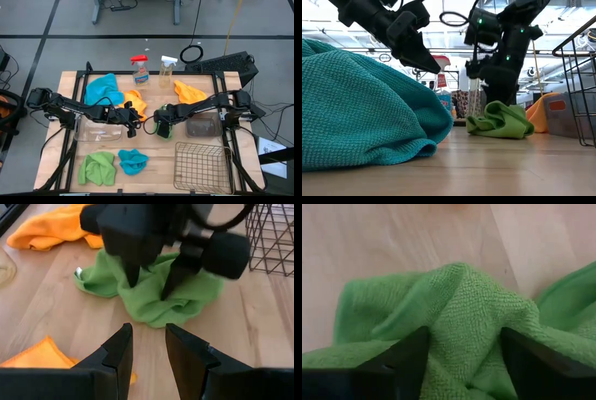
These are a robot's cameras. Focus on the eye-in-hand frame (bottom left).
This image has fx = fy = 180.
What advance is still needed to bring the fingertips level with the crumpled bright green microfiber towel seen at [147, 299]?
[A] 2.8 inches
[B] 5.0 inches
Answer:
B
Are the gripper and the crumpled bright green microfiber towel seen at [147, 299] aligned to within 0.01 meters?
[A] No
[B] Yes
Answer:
A
